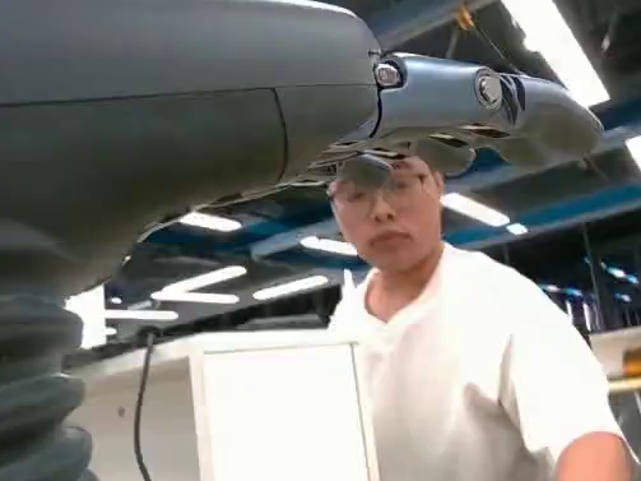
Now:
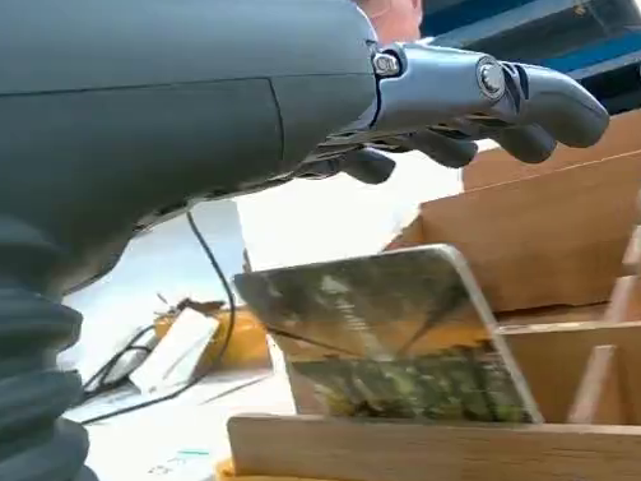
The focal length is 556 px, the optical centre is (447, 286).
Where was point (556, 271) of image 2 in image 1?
out of view
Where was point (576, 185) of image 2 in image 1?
out of view
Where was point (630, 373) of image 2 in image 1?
out of view
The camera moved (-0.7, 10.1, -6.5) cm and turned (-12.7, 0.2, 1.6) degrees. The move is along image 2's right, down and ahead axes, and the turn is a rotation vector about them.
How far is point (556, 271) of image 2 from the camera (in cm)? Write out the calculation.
Match in image 1: out of view, so can't triangulate
Depth ≈ 20.5 cm
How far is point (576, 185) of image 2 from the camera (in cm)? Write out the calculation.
Match in image 1: out of view, so can't triangulate
Depth ≈ 19.4 cm
